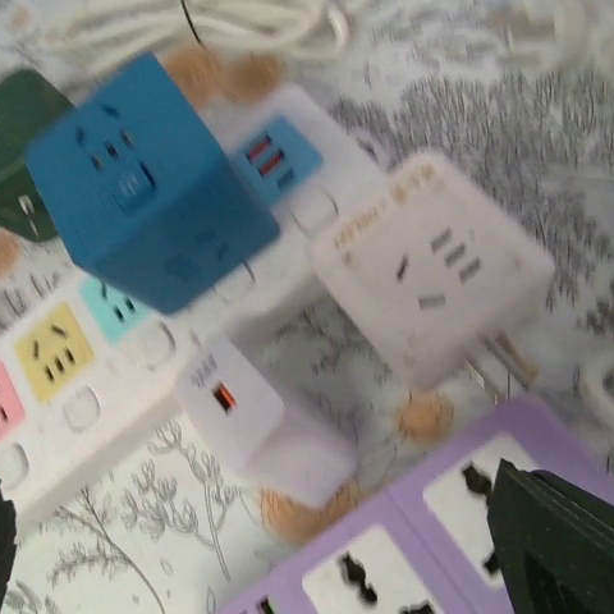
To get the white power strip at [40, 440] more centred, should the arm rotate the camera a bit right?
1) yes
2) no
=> 2)
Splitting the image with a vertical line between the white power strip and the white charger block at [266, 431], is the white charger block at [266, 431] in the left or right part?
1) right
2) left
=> 1)
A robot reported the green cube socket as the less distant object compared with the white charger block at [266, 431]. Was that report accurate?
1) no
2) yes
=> 1)
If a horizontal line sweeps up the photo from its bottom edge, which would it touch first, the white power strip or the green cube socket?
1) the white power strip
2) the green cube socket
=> 1)
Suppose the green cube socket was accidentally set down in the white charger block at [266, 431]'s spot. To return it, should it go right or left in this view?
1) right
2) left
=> 2)
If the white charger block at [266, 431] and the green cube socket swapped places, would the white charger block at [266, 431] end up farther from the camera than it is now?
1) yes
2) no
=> 1)
